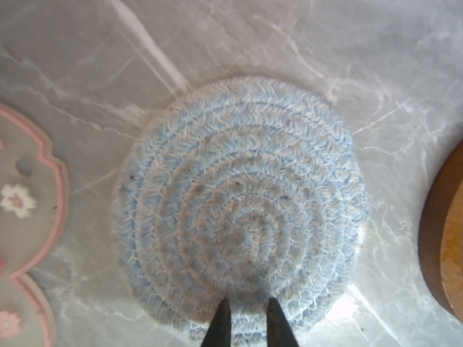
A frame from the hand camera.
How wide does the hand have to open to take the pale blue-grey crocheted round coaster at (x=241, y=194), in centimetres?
10.7 centimetres
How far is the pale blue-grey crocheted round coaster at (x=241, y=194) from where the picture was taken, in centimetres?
9.0 centimetres
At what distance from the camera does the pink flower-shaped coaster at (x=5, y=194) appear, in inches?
3.3 inches
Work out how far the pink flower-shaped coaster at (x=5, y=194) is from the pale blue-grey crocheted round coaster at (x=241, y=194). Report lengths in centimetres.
8.8 centimetres
